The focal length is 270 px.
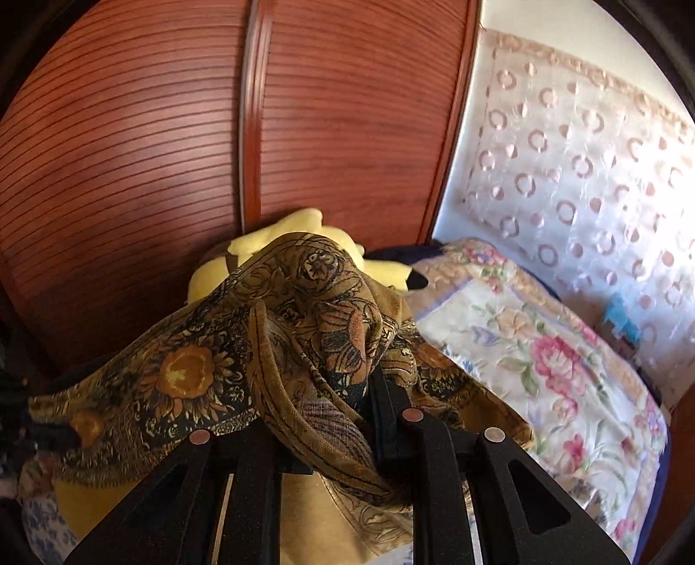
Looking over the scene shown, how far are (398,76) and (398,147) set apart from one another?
236 millimetres

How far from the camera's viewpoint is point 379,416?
80mm

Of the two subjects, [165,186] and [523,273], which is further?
[523,273]

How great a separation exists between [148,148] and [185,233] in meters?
0.23

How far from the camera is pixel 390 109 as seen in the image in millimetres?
632

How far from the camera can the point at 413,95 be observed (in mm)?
636

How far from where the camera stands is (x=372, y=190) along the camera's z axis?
79.1 centimetres

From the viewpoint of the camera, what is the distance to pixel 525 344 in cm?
65.7

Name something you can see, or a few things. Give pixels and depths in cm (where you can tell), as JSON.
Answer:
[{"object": "floral quilt", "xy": [543, 348], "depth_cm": 65.4}, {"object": "scarf", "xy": [278, 339]}]

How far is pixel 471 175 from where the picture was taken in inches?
63.39

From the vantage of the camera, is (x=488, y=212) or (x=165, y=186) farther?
(x=488, y=212)

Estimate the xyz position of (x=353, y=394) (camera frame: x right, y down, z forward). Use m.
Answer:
(0.002, 0.033, 0.086)

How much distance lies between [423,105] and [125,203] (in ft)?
2.85

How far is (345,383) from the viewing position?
8.7cm

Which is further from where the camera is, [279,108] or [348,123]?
[348,123]

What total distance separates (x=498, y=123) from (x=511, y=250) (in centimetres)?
87.3

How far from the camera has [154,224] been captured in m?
0.48

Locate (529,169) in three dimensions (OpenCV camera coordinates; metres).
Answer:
(1.126, -0.777, 1.240)
